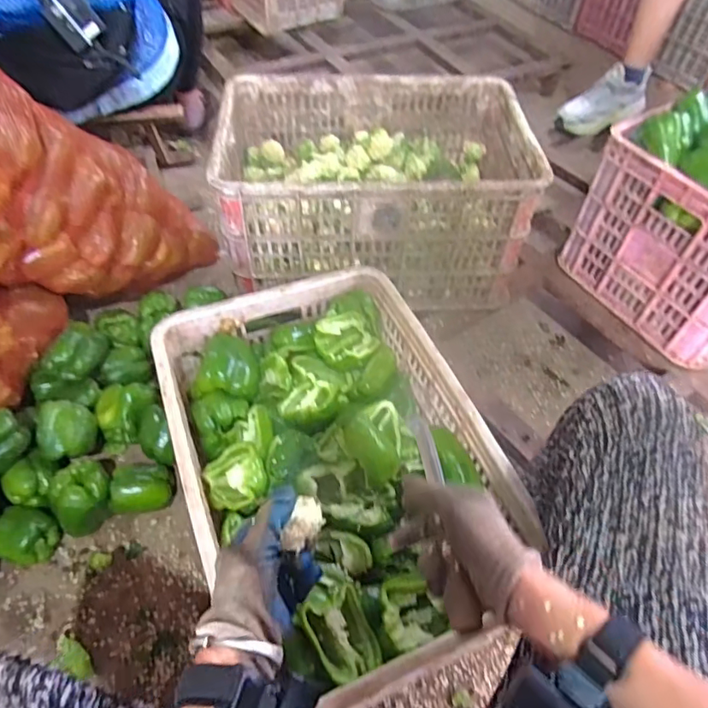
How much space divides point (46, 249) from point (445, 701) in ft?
2.961

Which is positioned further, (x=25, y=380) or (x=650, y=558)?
(x=25, y=380)

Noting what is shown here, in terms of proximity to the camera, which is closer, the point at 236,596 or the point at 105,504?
the point at 236,596

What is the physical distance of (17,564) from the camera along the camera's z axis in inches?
31.14

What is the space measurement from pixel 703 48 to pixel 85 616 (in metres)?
2.097

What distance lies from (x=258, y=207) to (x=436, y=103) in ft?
1.434

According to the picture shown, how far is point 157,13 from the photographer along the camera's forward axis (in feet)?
3.487

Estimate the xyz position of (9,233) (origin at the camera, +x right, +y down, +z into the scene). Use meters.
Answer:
(-0.484, -0.170, 0.749)

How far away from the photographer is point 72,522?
2.550 feet

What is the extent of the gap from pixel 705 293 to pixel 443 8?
1523 mm

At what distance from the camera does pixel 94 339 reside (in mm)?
926

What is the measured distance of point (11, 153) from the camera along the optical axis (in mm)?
739

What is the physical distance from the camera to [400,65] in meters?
1.722

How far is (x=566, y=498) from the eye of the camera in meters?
0.457

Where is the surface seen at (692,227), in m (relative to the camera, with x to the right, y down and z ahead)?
(0.514, -0.193, 0.810)

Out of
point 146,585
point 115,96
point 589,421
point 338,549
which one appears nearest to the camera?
point 589,421

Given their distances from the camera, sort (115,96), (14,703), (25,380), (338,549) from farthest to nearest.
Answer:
(115,96), (25,380), (338,549), (14,703)

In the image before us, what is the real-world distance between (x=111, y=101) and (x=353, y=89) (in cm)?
50.2

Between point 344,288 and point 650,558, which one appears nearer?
point 650,558

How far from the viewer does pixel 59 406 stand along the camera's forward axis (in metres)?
0.836

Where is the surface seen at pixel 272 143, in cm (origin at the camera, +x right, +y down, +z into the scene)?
(-16.1, -41.4, 104.7)

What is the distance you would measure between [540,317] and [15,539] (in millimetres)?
1016

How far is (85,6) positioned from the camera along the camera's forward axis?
93.2cm
